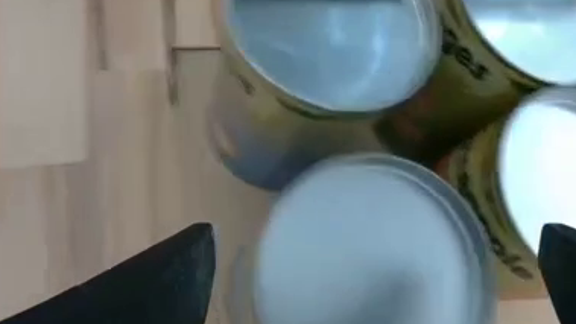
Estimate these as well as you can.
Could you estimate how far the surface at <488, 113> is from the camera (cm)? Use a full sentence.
The z-distance from the camera to the surface at <488, 113> is 17.2 centimeters.
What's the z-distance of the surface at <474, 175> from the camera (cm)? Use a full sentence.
Seen from the camera, the surface at <474, 175> lies at a depth of 15.3 centimeters.
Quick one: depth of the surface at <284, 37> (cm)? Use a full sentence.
The surface at <284, 37> has a depth from the camera of 14.2 centimeters.
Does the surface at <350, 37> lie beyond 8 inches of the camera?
No
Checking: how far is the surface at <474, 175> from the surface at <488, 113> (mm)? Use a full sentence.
In the real scene, the surface at <474, 175> and the surface at <488, 113> are separated by 32 millimeters, point to point.
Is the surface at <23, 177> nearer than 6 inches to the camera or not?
No
